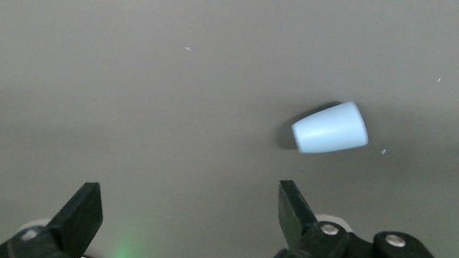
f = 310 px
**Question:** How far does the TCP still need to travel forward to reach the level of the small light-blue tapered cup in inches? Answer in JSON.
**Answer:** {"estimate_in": 12.9}

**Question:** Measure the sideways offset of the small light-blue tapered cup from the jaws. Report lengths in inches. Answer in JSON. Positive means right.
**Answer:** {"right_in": 8.4}

